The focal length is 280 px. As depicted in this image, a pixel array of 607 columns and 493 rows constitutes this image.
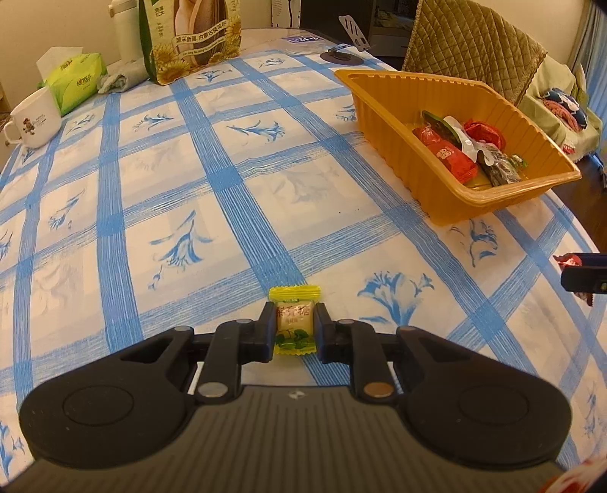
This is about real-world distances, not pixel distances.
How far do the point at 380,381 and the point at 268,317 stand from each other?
64 millimetres

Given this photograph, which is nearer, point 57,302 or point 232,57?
point 57,302

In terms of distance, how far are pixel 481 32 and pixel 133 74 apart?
2.882ft

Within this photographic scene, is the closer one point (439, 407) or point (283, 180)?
point (439, 407)

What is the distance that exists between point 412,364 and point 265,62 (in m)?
0.53

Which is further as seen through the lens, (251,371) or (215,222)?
(215,222)

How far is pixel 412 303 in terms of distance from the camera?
0.605ft

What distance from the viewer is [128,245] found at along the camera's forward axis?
0.20 metres

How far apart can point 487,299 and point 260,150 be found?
252mm

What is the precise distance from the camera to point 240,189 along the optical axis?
0.800ft

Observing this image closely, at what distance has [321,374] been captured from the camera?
0.511ft

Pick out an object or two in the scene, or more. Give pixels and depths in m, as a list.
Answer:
- table (228, 190): 0.243 m
- small yellow-and-white candy (294, 325): 0.139 m

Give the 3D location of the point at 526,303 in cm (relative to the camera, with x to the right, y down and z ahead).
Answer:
(20.3, 5.6, 18.2)

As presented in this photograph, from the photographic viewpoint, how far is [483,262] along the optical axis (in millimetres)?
206

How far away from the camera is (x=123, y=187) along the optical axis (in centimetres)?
24.5

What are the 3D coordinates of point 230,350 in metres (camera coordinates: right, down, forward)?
(-0.019, 0.033, 0.078)

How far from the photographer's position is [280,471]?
37mm

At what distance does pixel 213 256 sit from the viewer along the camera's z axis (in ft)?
0.66
